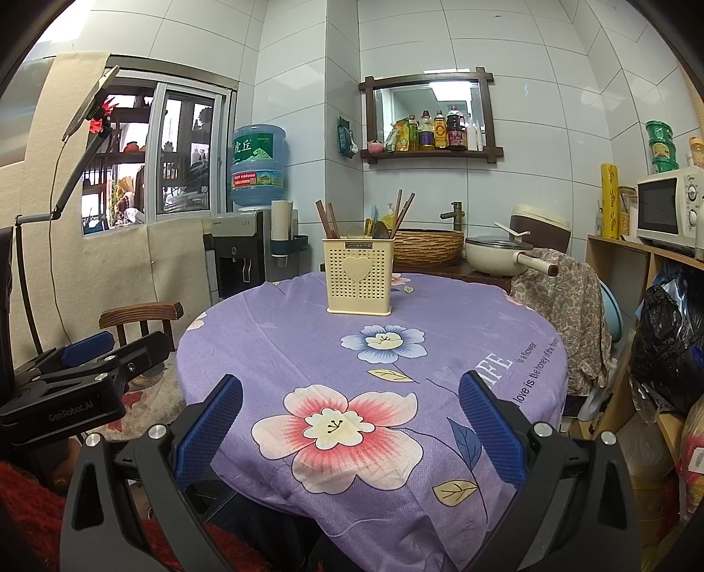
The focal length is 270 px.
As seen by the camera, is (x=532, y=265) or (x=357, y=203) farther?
(x=357, y=203)

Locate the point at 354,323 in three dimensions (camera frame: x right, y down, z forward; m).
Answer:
(0.006, 0.048, 0.506)

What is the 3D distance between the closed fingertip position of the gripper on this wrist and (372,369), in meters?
0.227

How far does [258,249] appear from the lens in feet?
3.430

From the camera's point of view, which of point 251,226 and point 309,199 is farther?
point 309,199

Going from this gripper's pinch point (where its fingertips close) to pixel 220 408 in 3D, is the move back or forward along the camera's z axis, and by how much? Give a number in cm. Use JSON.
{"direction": "back", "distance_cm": 3.9}

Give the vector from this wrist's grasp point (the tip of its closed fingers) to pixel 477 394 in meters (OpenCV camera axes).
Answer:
(0.051, 0.003, -0.031)

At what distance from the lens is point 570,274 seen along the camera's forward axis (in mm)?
722

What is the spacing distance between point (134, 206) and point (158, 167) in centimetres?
20.5

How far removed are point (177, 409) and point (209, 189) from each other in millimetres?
1148

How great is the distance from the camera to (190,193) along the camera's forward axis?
110.6cm

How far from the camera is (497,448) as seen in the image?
2.99 inches

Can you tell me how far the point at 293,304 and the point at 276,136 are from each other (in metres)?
0.874

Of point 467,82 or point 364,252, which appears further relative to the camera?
point 467,82

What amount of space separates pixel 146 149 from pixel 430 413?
1.334m

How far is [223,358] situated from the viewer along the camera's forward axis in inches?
14.53

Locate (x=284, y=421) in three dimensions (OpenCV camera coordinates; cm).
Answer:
(-6.8, 12.5, 24.8)

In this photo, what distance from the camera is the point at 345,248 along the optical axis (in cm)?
51.8

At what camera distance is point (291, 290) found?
72.3 cm

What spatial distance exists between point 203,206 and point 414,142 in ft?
3.684

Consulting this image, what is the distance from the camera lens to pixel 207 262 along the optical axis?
1.173 metres

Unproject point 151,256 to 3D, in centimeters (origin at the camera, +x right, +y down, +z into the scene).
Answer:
(-83.2, -17.1, 89.1)

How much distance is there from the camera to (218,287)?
48.12 inches

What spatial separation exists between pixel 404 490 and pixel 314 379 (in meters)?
0.181

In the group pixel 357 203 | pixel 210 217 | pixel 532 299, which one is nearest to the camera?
pixel 532 299

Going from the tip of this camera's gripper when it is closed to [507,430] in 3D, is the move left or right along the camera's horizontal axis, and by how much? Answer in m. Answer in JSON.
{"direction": "right", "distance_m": 0.052}

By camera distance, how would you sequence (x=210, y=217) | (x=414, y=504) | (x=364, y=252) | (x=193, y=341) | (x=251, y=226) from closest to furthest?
(x=414, y=504), (x=193, y=341), (x=364, y=252), (x=251, y=226), (x=210, y=217)
